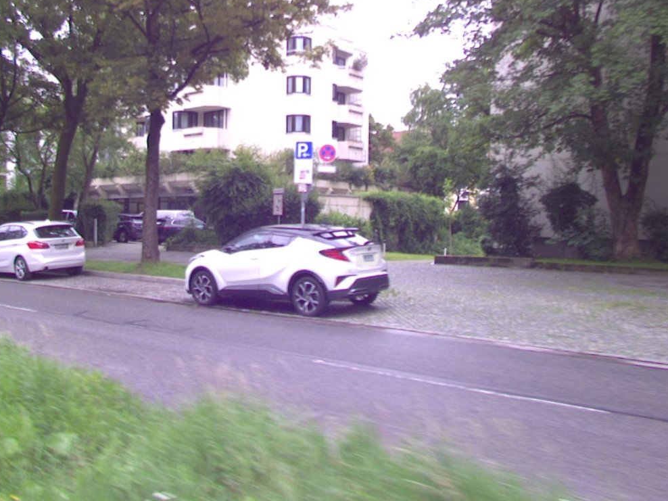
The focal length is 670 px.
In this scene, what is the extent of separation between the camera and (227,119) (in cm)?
4601

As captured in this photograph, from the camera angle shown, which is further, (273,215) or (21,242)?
(273,215)

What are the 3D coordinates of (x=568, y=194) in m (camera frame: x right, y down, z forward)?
(7.17, -1.72, 21.45)

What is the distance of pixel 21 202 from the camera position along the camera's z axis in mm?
38148

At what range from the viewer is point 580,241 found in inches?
787

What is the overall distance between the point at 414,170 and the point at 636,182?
3421 cm

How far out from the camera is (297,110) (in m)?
48.8

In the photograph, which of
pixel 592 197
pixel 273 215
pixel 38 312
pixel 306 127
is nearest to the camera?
pixel 38 312

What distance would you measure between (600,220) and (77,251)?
54.5ft

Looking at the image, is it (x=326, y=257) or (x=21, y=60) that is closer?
(x=326, y=257)

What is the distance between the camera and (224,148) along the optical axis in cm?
4539

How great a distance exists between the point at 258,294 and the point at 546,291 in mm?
6215

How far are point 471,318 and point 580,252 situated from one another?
546 inches

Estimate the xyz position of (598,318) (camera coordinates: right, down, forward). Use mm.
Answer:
(4148, 1019, 11237)

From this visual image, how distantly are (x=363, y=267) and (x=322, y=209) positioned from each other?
1578cm

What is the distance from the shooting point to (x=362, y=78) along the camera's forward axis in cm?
5376

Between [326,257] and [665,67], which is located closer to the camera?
[326,257]

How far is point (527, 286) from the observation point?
608 inches

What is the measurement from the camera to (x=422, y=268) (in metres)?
20.1

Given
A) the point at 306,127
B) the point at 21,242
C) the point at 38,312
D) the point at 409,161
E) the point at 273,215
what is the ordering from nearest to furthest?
1. the point at 38,312
2. the point at 21,242
3. the point at 273,215
4. the point at 306,127
5. the point at 409,161

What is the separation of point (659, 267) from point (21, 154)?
1261 inches

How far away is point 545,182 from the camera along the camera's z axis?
24.1 m

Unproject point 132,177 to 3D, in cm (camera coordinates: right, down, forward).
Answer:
(-1375, -484, 4477)
